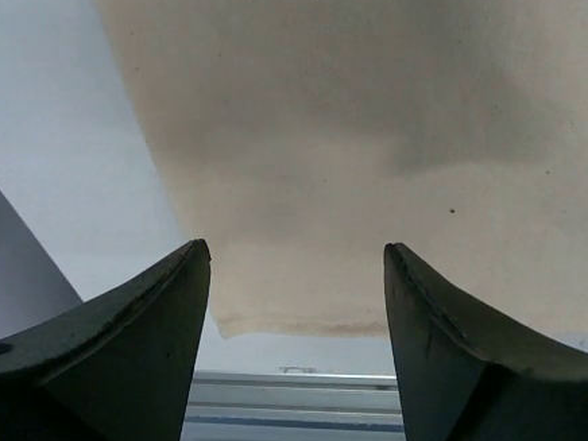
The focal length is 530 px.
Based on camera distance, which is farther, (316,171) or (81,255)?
(81,255)

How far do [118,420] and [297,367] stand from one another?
0.201m

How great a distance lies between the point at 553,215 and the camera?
170 mm

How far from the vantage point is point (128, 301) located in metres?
0.100

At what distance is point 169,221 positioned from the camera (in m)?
0.205

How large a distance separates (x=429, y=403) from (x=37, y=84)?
0.479ft

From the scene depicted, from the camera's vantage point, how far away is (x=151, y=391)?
0.102 m

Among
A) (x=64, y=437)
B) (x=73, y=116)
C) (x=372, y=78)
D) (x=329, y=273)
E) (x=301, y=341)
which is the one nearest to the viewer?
(x=64, y=437)

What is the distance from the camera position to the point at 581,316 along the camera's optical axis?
0.687ft

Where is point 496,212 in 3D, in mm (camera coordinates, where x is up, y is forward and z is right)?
(3, 174, 68)

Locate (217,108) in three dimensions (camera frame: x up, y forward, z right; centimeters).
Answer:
(3.4, 16.1, -2.3)

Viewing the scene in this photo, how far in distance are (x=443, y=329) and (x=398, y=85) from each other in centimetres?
8.2

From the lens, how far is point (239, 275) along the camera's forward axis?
0.226m

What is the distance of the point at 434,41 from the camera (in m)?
0.134

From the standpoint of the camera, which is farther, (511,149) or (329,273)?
(329,273)

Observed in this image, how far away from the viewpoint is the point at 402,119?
0.503ft

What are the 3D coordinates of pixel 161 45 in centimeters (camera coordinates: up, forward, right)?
(4.9, 14.8, -3.7)

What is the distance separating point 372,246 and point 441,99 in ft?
0.223

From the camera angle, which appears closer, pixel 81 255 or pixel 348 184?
pixel 348 184

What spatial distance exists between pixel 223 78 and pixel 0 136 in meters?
0.088

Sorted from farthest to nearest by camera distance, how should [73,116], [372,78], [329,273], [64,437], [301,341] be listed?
[301,341] → [329,273] → [73,116] → [372,78] → [64,437]

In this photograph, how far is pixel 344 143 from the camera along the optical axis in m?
0.164

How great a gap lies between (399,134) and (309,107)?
0.093 feet
